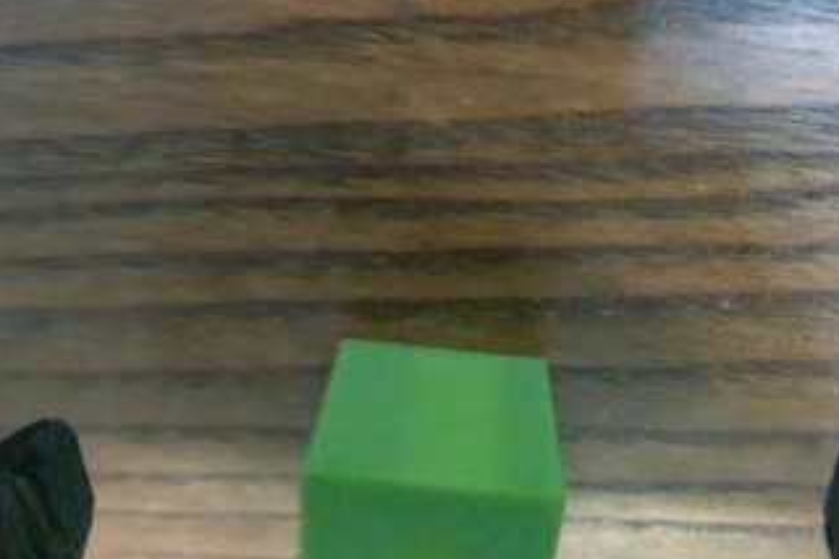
**Question:** Tell me the gap between the fingertips and the green cube at pixel (433, 502). Use cm. Don't guess: give "none" if it isn't shown.
**Answer:** Approximately 1.6 cm

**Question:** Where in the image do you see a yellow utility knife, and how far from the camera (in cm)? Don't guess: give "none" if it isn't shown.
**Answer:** none

